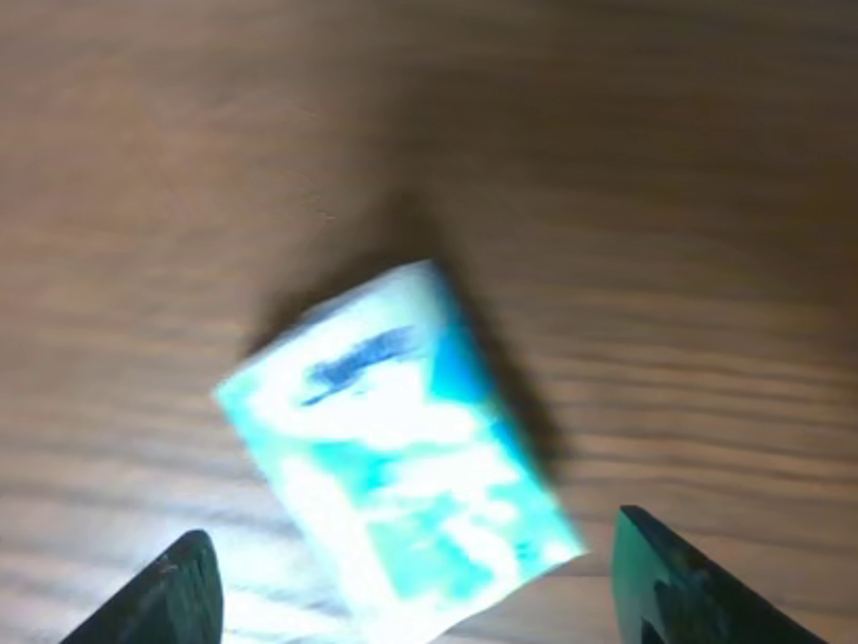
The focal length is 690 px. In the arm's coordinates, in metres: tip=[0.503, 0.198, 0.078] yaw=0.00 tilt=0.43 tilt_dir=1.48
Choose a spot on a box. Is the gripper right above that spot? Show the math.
Box: pixel (402, 459)
Spot straight below the gripper: (386, 499)
Error right in the image ≈ 0.003 m
Error up in the image ≈ 0.009 m
Image right, in the arm's axes = (cos(yaw), sin(yaw)) = (cos(0.00), sin(0.00)) = (1.000, 0.000)
Image up, in the arm's axes = (-sin(yaw), cos(yaw)) = (0.000, 1.000)
Move = error right · image right + error up · image up = 0.003 · (1.000, 0.000) + 0.009 · (0.000, 1.000) = (0.003, 0.009) m
Target = tip + move = (0.503, 0.198) + (0.003, 0.009) = (0.506, 0.207) m
Length of the move = √(0.003² + 0.009²) = 0.009 m
Lined up (within 0.02 m)? 0.009 < 0.02, so yes
